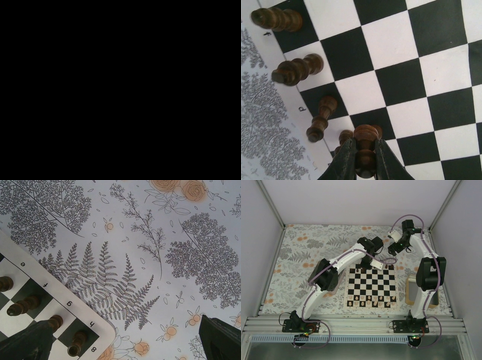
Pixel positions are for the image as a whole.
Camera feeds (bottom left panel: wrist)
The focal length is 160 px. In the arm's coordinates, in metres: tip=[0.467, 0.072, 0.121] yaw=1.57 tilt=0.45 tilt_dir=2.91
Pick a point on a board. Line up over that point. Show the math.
Board: at (90, 318)
Going straight down, the gripper lands at: (121, 297)
Gap right in the image ≈ -0.039 m
Gap up in the image ≈ -0.026 m
Image right, in the arm's axes = (cos(yaw), sin(yaw)) = (cos(1.57), sin(1.57)) = (0.001, 1.000)
Image up, in the arm's axes = (-sin(yaw), cos(yaw)) = (-1.000, 0.001)
Move = gap right × image right + gap up × image up = -0.039 × (0.001, 1.000) + (-0.026) × (-1.000, 0.001) = (0.026, -0.039) m
Goal = tip + move = (0.467, 0.072) + (0.026, -0.039) = (0.493, 0.033) m
Distance to move = √(0.026² + (-0.039)²) = 0.047 m
Already lined up (within 0.02 m)? 0.047 ≥ 0.02, so no
